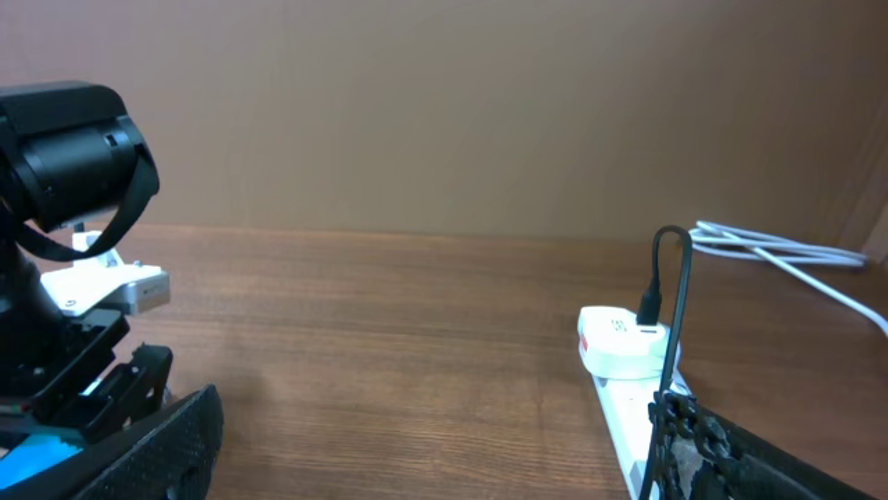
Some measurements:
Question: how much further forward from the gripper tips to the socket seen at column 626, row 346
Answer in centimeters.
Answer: 20.5 centimeters.

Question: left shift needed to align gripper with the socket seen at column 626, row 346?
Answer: No.

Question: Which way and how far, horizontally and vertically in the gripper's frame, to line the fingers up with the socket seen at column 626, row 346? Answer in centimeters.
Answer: 13.9 centimeters to the right / 13.5 centimeters down.

